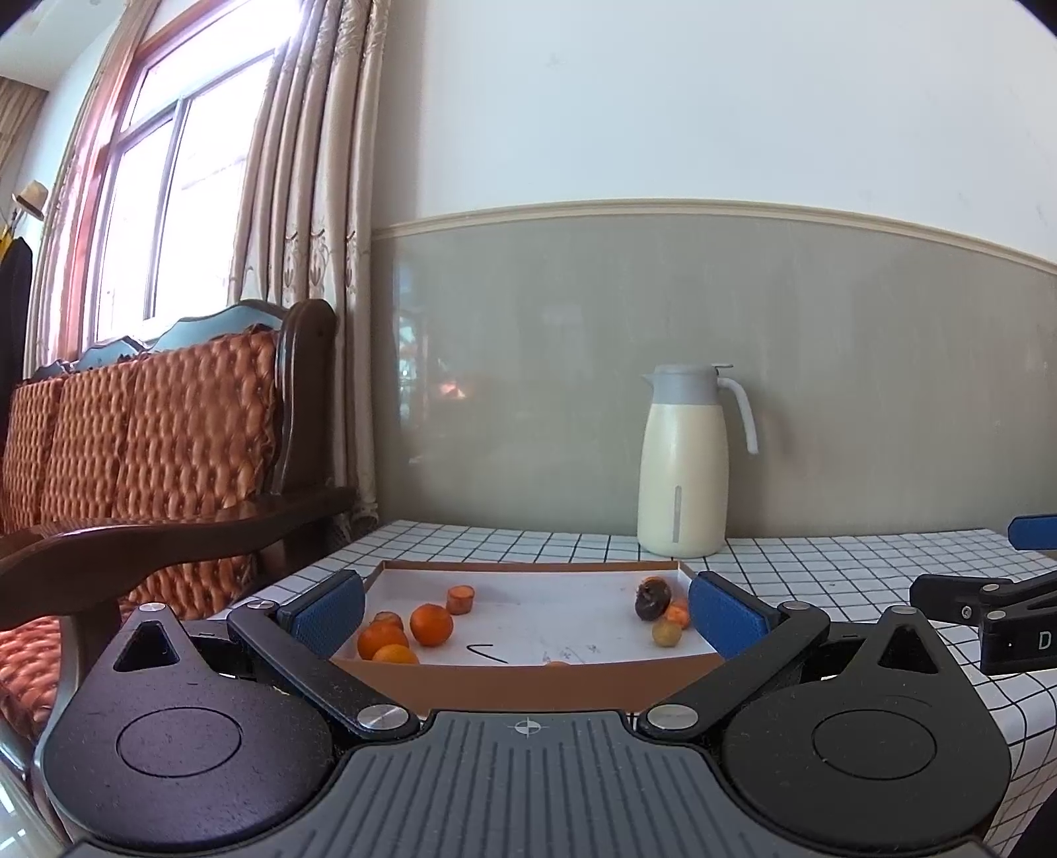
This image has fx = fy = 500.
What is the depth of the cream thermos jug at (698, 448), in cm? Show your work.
Real size ≈ 26.8 cm
Opposite edges: (693, 556), (703, 366)
Apparent size = √((703 − 693)² + (556 − 366)²) = 190 px
Distance from the camera = focal length × real size / apparent size = 500 × 26.8 / 190 = 70.5 cm
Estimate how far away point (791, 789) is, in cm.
4.2
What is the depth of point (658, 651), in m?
0.414
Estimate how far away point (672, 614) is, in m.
0.453
